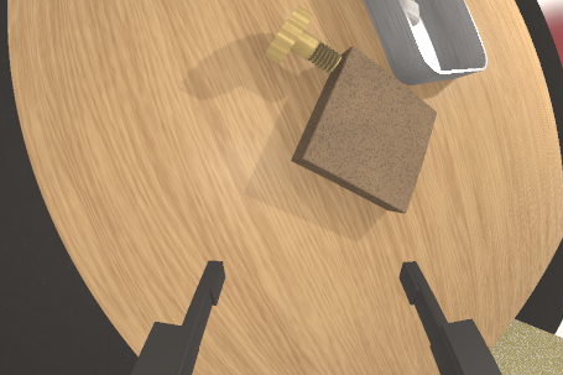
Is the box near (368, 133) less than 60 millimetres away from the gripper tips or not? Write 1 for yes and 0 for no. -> 0
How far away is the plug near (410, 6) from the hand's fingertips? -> approximately 26.4 centimetres
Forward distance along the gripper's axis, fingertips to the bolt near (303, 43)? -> approximately 9.7 centimetres
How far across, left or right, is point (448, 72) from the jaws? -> right 13.4 centimetres
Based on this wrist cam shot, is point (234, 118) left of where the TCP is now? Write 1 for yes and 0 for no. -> 1
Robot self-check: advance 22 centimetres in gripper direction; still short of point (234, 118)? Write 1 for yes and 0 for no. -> 0
